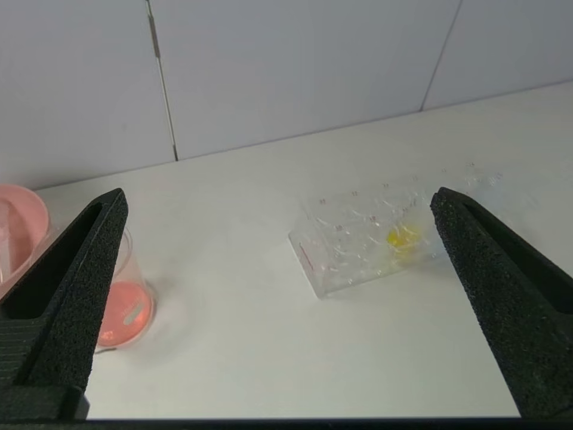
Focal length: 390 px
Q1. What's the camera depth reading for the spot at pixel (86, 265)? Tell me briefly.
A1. Around 8.4 cm.

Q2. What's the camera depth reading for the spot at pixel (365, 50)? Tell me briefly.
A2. Around 51.4 cm.

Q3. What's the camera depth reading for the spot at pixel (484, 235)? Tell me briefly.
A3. Around 10.0 cm.

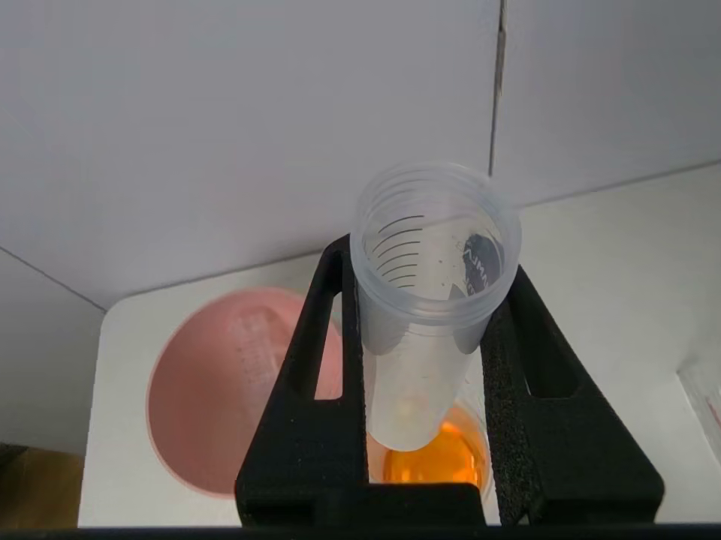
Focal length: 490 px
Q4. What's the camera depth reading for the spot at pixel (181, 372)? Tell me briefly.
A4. Around 38.4 cm.

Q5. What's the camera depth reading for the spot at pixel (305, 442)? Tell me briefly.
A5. Around 7.3 cm.

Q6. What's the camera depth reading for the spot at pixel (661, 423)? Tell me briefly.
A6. Around 35.2 cm.

